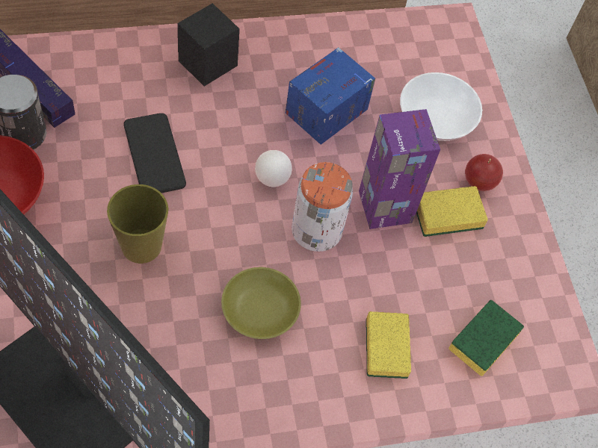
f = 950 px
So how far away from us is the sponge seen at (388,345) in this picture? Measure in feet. That's 4 feet.
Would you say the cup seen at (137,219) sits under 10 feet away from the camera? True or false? true
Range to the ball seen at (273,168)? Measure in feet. Roughly 5 feet.
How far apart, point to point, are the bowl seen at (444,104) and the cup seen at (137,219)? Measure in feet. Best guess: 2 feet.
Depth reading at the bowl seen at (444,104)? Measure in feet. Close to 5 feet.
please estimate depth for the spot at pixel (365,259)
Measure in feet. It's roughly 5 feet from the lens.
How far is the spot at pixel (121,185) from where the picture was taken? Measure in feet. Close to 5 feet.
